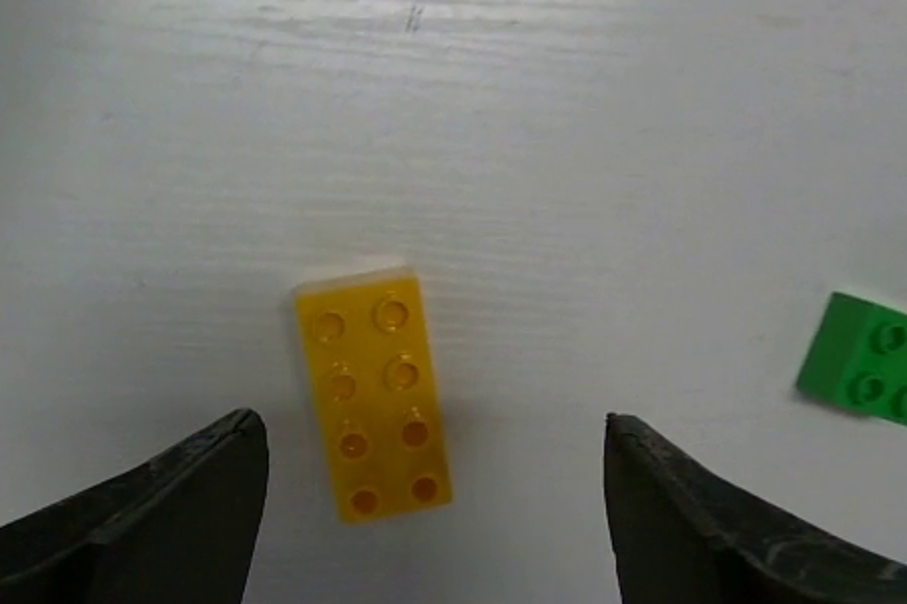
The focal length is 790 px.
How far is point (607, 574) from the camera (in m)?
0.253
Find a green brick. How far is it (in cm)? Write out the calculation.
Location: (873, 364)
Edges: (859, 412), (893, 309)
Apparent size = sqrt((893 - 859)^2 + (412 - 309)^2) = 108 px
Real size ≈ 3.1 cm
Distance from the camera = focal length * real size / apparent size = 790 * 3.1 / 108 = 22.7 cm
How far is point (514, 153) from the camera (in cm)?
21.5
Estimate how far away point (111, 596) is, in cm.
8.5
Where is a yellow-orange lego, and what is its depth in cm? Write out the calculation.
Location: (362, 324)
Edges: (355, 278), (393, 513)
Apparent size = sqrt((393 - 355)^2 + (513 - 278)^2) = 238 px
Real size ≈ 6.4 cm
Distance from the camera = focal length * real size / apparent size = 790 * 6.4 / 238 = 21.2 cm
